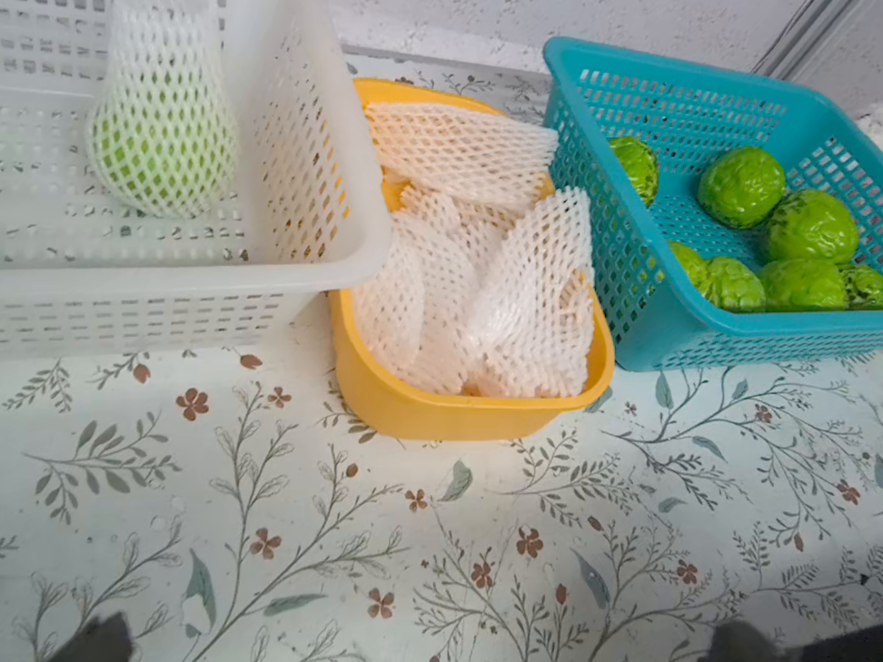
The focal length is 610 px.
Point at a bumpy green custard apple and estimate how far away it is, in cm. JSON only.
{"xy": [744, 180], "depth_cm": 56.0}
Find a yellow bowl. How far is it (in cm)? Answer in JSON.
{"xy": [411, 414], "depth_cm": 31.2}
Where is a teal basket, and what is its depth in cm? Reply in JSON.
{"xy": [696, 112], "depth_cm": 55.8}
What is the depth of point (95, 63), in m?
0.40
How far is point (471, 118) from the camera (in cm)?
42.5
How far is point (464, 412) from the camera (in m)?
0.31
